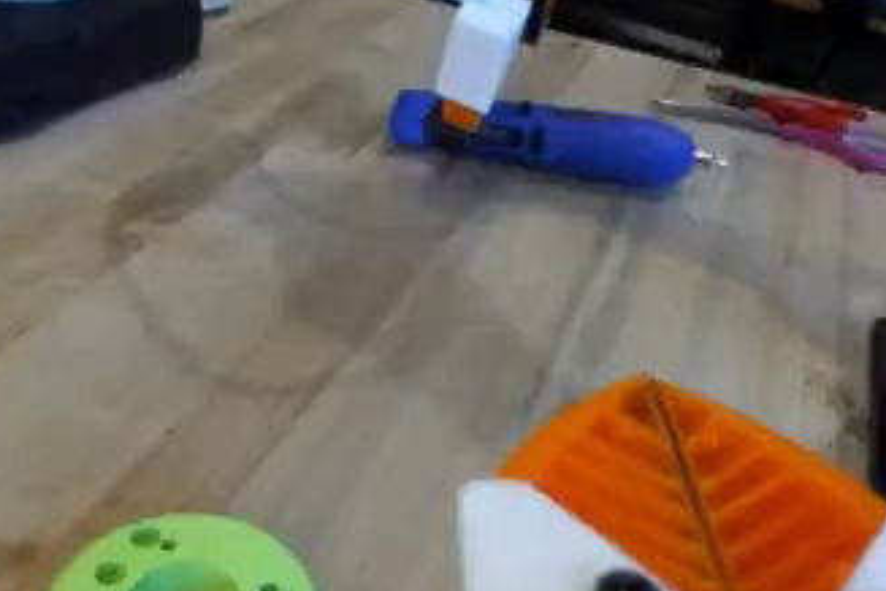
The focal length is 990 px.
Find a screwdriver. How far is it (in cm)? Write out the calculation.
Pixel: (610, 147)
Edge pixels: (395, 104), (695, 165)
Size in the image = √((695 - 395)² + (165 - 104)²) = 306 px
Physical size ≈ 20.3 cm
Distance from the camera = focal length × physical size / size in the image = 990 × 20.3 / 306 = 65.7 cm
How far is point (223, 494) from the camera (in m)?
0.390
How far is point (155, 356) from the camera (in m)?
0.456
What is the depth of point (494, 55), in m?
0.521
